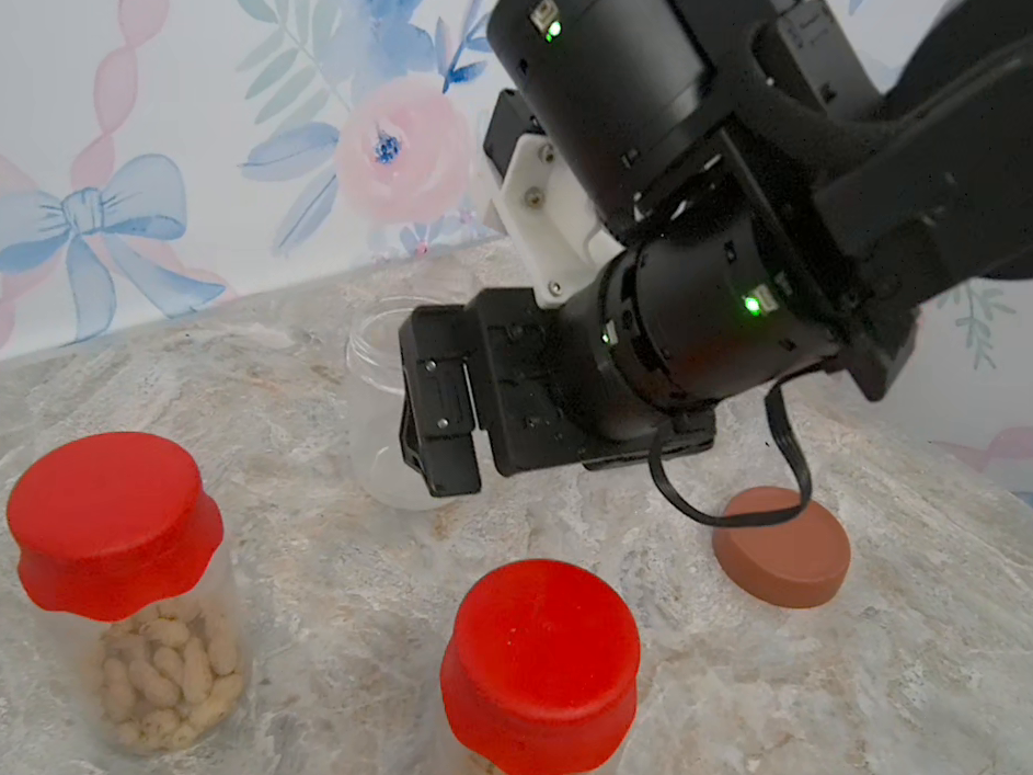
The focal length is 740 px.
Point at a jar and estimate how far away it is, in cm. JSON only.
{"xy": [112, 513], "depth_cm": 26.3}
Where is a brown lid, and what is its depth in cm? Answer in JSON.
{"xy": [783, 563], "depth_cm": 44.2}
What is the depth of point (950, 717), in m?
0.401
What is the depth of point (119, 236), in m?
0.552
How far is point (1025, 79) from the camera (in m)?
0.135
